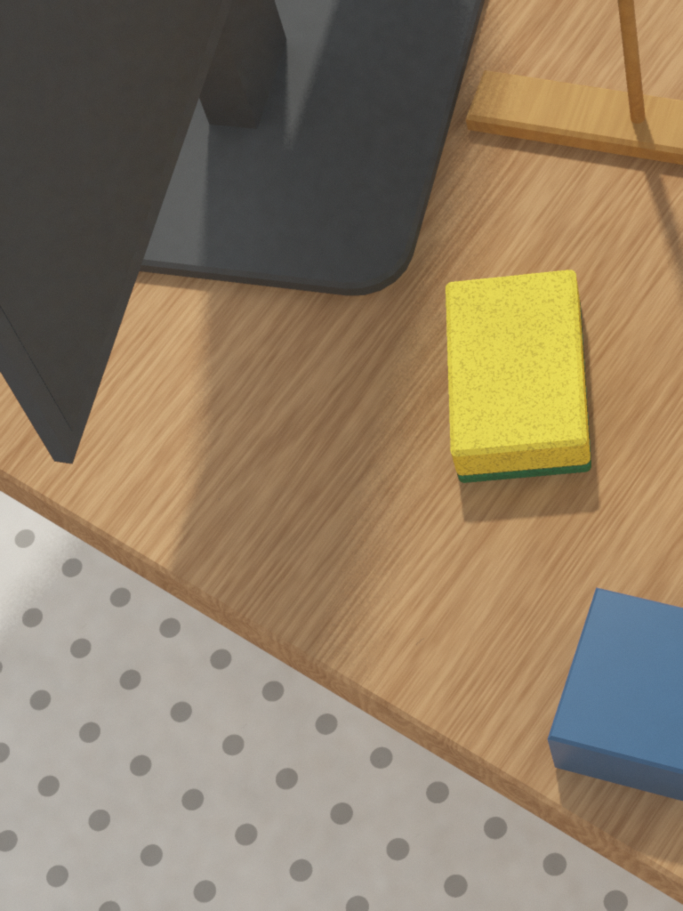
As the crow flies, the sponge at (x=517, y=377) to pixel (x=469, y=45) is 0.204 metres.
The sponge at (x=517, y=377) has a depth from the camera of 0.950 metres.
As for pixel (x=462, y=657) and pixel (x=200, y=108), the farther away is pixel (x=200, y=108).
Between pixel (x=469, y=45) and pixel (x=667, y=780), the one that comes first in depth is pixel (x=667, y=780).
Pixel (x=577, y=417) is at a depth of 0.935 metres.
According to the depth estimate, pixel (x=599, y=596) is 0.885 metres from the camera.
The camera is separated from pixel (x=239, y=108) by 1.052 metres.
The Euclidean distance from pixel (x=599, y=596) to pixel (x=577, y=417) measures 0.088 metres.
